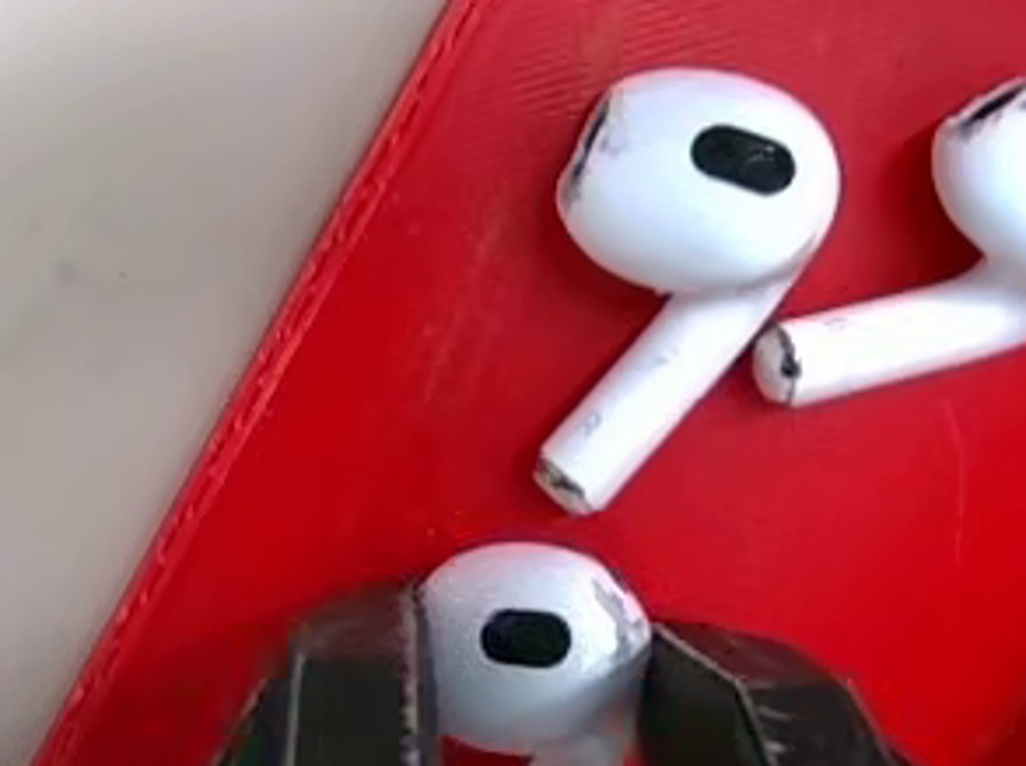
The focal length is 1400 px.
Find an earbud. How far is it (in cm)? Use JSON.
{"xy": [702, 183], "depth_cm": 8.6}
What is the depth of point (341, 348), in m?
0.097
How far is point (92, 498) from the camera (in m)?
0.100
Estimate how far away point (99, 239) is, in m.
0.096
